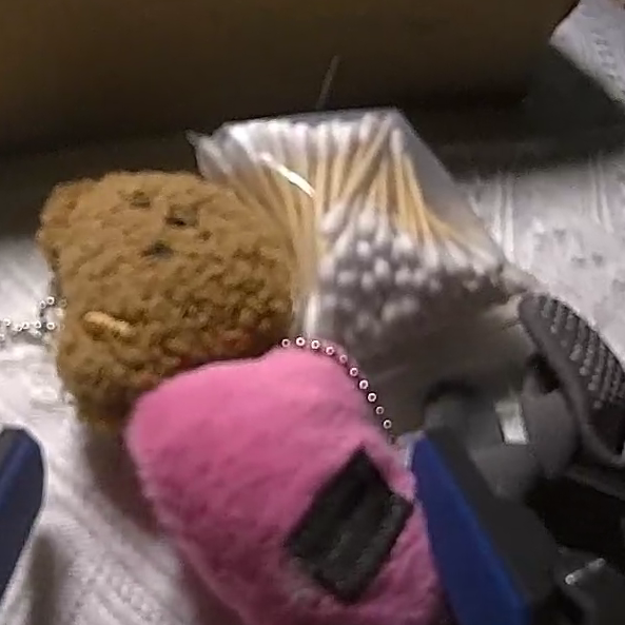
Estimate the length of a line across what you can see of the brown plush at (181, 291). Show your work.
True size ≈ 5.3 cm
Endpoints: (58, 309), (296, 275)
Size in the image = √((296 − 58)² + (309 − 275)²) = 240 px
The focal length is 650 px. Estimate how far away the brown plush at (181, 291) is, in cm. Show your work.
Distance = focal length × true size ÷ size in the image = 650 × 5.3 ÷ 240 = 14.4 cm
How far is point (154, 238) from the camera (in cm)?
14.2
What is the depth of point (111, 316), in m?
0.129
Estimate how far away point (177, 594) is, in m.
0.118
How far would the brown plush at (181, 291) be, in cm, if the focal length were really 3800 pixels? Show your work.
Distance = focal length × true size ÷ size in the image = 3800 × 5.3 ÷ 240 = 83.9 cm
